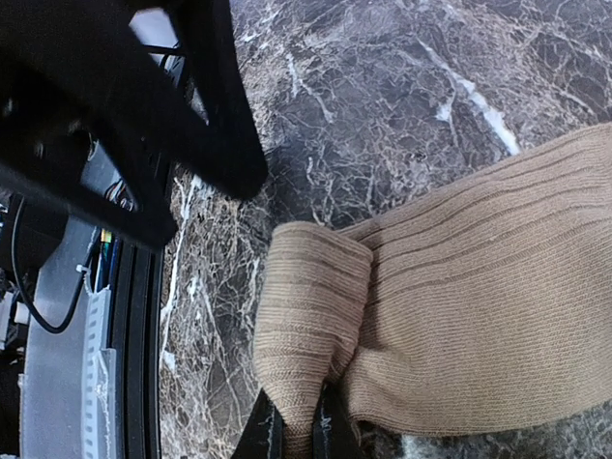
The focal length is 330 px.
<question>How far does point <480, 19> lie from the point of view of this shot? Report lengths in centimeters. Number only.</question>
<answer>11.2</answer>
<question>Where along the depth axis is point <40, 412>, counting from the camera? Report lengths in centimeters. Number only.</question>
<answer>28.2</answer>
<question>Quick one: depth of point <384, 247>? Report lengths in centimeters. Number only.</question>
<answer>10.4</answer>
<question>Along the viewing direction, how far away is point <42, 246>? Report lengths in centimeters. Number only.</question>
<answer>40.8</answer>
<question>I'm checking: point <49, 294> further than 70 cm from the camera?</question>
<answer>no</answer>
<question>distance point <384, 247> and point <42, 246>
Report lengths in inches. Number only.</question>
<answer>21.1</answer>
